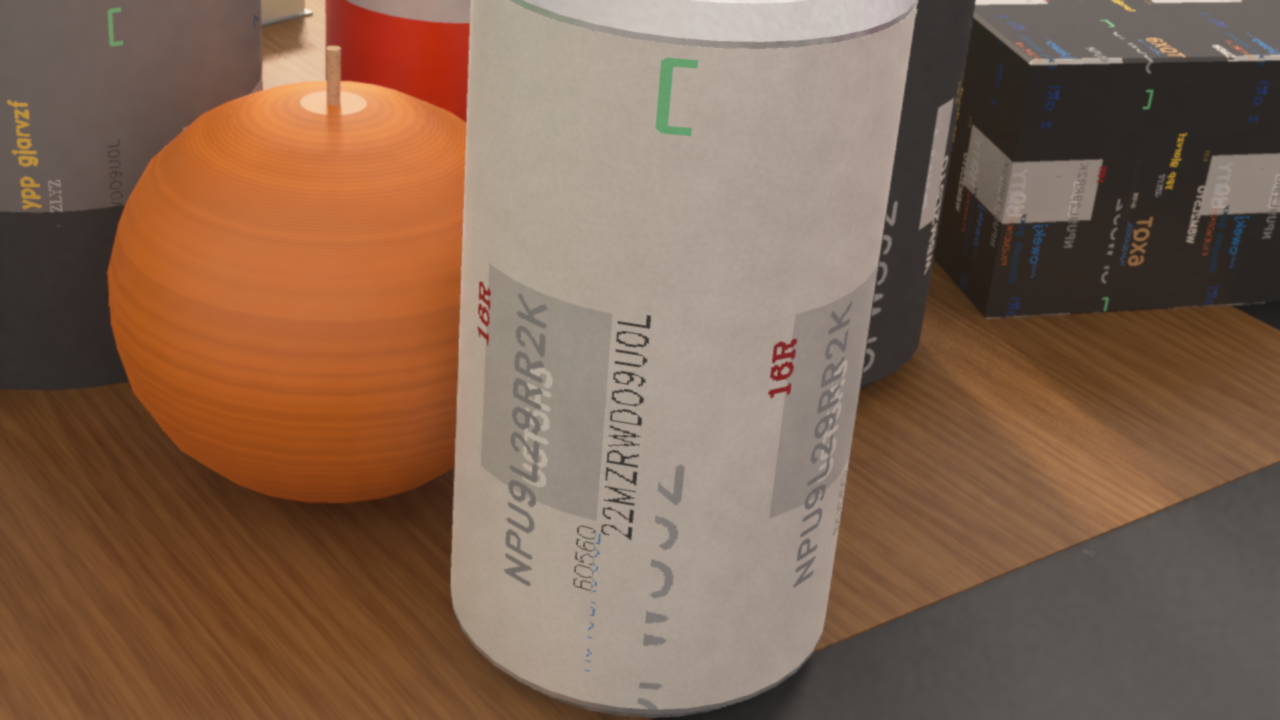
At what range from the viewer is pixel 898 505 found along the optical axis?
1.245ft

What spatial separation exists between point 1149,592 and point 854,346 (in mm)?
99

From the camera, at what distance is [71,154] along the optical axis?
14.59 inches

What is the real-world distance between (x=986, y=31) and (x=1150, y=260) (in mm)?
68

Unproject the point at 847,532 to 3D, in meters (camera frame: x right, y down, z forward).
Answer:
(0.040, 0.033, 0.370)

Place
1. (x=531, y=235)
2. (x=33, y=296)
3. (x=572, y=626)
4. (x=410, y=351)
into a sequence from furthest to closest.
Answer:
(x=33, y=296) → (x=410, y=351) → (x=572, y=626) → (x=531, y=235)

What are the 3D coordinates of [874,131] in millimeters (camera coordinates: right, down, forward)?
(34, -33, 277)

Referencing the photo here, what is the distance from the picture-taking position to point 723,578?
300 mm

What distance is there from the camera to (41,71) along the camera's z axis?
0.361m

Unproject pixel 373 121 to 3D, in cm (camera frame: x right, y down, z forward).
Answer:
(-4.7, -4.2, 33.8)

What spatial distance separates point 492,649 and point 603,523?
0.124ft

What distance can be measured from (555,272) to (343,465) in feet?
0.247

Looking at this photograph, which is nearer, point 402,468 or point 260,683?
point 260,683

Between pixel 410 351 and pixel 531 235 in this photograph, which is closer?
pixel 531 235

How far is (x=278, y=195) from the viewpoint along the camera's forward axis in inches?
12.72

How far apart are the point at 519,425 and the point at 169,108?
0.126 meters

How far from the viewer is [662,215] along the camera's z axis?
0.881 ft

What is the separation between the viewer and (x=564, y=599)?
303 mm

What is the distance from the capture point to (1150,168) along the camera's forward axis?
1.460ft

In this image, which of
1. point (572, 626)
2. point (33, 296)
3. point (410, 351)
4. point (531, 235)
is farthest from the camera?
point (33, 296)

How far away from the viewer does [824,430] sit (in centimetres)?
29.9
